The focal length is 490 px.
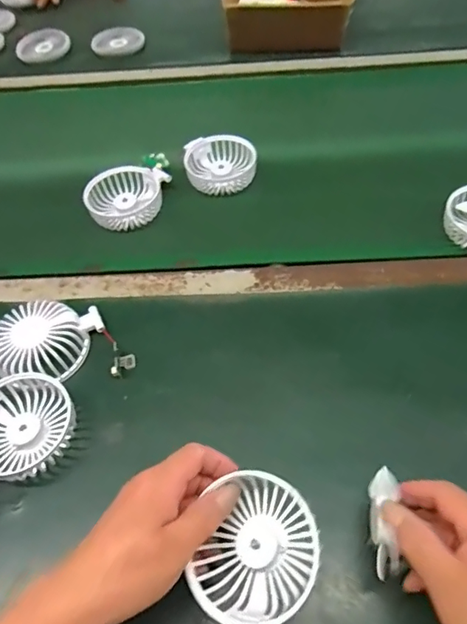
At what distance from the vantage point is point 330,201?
635mm

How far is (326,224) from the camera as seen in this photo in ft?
2.018

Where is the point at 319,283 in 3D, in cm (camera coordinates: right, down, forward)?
(9.2, -3.1, 52.2)

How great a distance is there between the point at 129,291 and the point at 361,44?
0.626 metres

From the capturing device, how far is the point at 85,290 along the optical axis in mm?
541

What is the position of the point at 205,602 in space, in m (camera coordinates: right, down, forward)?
(-0.018, 0.185, 0.313)

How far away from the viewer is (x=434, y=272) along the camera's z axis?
514mm

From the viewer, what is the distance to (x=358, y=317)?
0.475 m

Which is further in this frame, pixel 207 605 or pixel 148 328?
pixel 148 328

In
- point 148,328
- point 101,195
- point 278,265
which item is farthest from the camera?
point 101,195

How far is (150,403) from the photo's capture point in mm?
461

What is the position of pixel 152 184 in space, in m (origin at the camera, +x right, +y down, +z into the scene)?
(-0.103, -0.162, 0.619)

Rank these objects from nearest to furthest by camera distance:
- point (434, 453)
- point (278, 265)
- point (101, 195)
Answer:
1. point (434, 453)
2. point (278, 265)
3. point (101, 195)

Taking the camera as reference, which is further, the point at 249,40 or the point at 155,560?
the point at 249,40

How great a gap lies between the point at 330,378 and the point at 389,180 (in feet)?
1.039

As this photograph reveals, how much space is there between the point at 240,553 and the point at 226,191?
1.380 feet

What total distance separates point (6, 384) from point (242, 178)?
35.6 centimetres

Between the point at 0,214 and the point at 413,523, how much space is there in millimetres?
633

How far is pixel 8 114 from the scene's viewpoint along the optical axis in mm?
778

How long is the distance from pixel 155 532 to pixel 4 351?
25.2 cm

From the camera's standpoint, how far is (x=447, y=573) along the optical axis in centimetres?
29.1

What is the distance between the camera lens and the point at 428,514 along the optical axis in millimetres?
344

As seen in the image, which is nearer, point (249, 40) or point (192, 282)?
point (192, 282)
